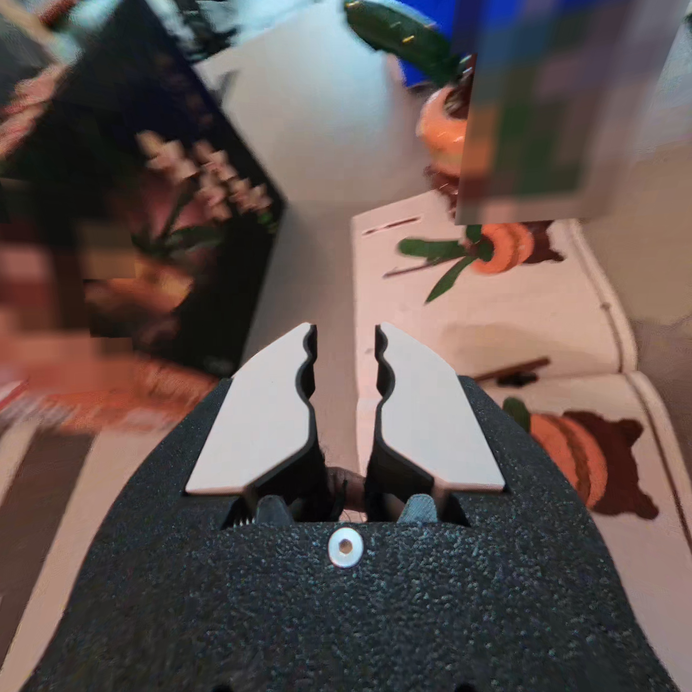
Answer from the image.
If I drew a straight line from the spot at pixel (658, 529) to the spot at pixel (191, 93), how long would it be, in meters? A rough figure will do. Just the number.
0.42
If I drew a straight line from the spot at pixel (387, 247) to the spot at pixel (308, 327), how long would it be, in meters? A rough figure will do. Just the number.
0.19
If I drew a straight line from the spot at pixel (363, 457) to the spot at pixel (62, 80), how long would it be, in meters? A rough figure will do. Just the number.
0.28
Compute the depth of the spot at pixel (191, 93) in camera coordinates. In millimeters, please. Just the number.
230
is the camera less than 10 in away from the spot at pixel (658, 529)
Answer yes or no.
Yes
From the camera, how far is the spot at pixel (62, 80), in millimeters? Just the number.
158
